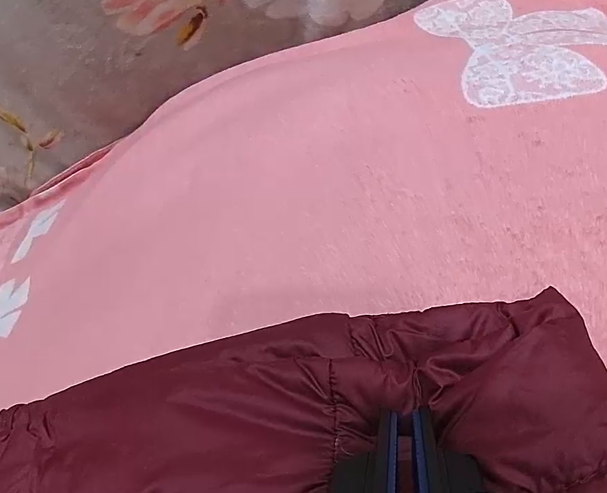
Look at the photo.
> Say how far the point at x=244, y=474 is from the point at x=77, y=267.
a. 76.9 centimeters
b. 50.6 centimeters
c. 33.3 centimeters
c.
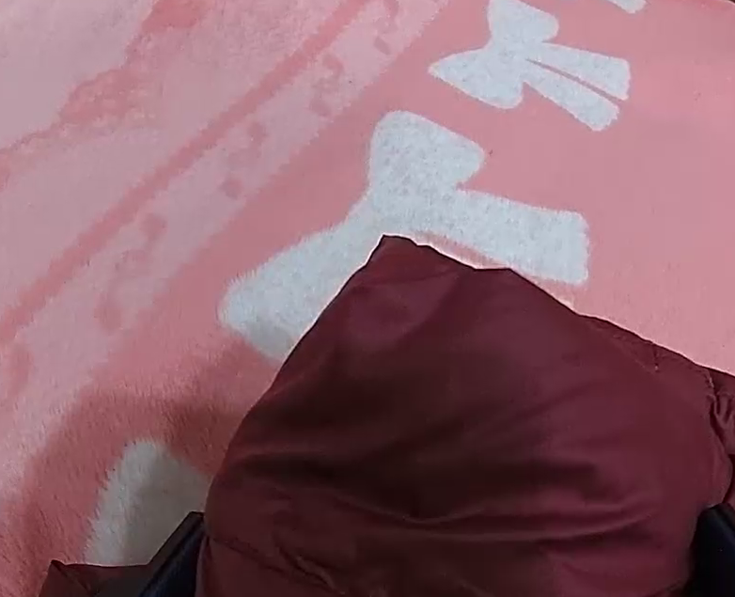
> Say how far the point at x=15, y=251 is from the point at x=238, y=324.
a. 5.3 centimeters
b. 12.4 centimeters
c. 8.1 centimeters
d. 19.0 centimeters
c.
